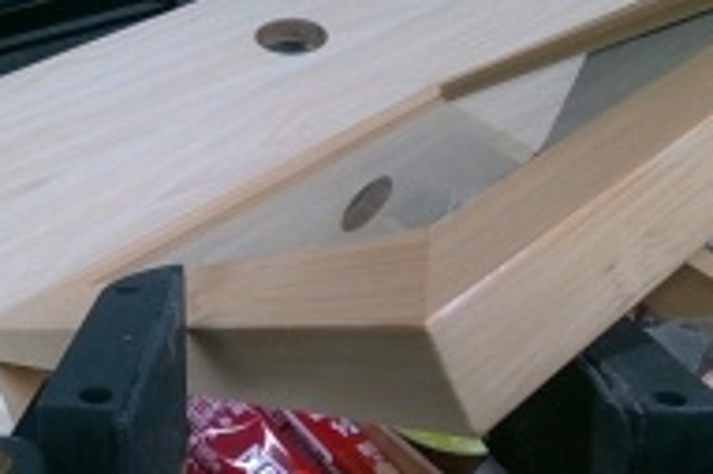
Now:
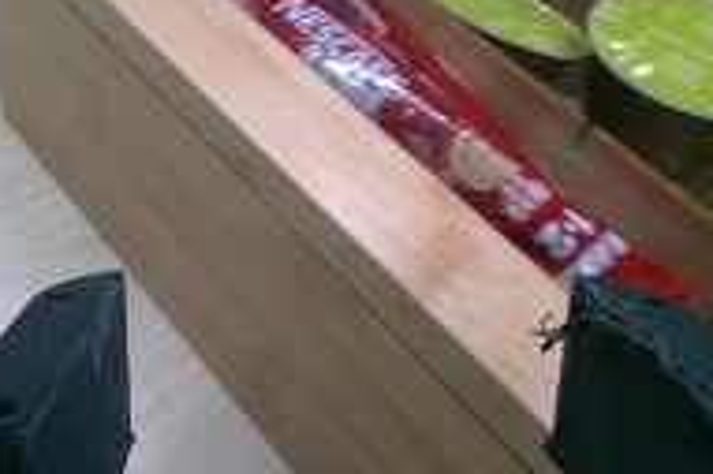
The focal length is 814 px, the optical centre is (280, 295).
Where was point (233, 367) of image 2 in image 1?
out of view
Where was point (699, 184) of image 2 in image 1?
out of view
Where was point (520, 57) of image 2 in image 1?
[451, 458]
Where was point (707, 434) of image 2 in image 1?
on the gripper
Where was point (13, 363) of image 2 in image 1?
on the gripper
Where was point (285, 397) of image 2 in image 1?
out of view
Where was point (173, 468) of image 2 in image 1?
out of view
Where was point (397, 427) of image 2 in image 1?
out of view
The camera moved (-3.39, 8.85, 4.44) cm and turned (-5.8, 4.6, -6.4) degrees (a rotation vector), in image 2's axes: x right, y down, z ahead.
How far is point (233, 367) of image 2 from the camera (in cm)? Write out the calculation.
In image 1: out of view, so can't triangulate
Depth: about 20.7 cm
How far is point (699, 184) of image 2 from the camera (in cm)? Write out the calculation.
In image 1: out of view, so can't triangulate
Depth: about 22.6 cm
